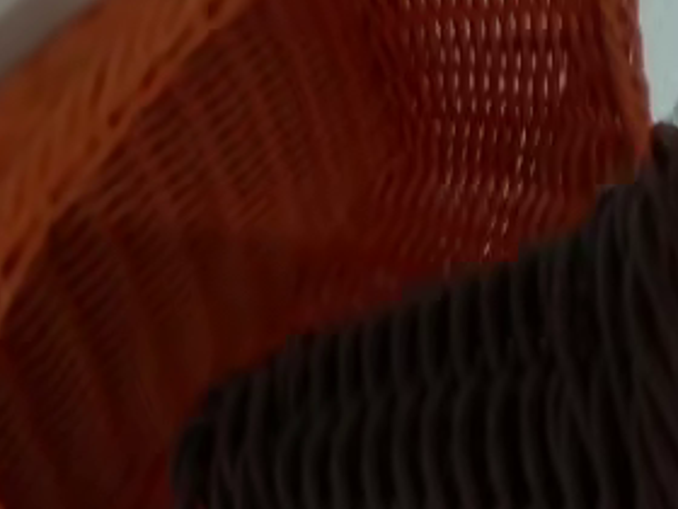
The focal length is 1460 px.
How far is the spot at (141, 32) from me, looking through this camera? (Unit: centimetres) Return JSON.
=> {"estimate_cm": 29.7}
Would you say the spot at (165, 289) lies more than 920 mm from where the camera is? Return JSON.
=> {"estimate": false}
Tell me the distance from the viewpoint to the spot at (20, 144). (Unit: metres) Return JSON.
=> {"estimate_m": 0.277}
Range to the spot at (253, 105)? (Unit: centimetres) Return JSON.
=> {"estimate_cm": 44.6}
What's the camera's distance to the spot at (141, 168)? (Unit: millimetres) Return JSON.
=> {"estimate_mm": 408}
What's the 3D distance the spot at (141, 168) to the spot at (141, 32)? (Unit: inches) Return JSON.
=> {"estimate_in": 4.5}
